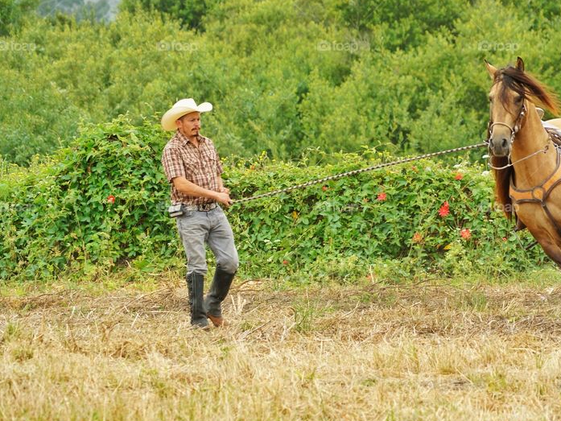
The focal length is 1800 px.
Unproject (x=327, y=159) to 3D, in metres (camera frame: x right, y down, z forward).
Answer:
(1.44, -1.57, 55.50)

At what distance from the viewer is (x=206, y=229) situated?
16.3 meters

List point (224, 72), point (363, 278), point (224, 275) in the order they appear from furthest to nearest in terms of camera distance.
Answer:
point (224, 72)
point (363, 278)
point (224, 275)

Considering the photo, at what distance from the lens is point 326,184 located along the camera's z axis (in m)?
23.8

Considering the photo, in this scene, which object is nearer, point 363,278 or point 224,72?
point 363,278

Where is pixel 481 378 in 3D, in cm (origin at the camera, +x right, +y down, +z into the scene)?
(135, 113, 1199)

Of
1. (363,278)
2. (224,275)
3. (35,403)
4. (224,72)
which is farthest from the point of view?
(224,72)

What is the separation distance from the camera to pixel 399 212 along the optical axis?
2355 centimetres

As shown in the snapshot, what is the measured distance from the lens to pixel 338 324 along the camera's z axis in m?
16.7

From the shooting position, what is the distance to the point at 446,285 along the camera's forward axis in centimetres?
2128

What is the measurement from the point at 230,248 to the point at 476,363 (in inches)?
164

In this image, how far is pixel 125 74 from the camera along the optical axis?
223ft

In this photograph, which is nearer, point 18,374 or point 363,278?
point 18,374

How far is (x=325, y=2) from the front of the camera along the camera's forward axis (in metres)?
74.4

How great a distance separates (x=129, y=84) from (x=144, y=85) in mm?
1436

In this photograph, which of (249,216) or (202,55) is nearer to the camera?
(249,216)

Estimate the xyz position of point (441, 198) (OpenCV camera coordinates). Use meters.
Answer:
(2.10, -0.16, 23.41)

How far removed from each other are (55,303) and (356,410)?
1016 cm

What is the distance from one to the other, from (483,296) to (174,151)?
4.62 m

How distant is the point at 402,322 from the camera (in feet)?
54.9

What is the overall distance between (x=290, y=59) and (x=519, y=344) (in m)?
54.8

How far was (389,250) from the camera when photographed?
23.7 m

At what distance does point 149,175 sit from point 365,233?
117 inches
